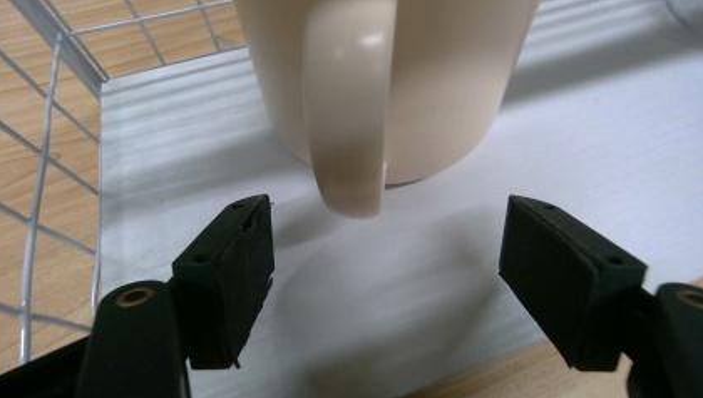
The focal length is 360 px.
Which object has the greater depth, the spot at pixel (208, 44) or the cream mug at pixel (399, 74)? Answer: spot at pixel (208, 44)
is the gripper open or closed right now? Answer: open
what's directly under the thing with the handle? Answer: a flat white sheet or board
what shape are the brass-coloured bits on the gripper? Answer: round, like little rings
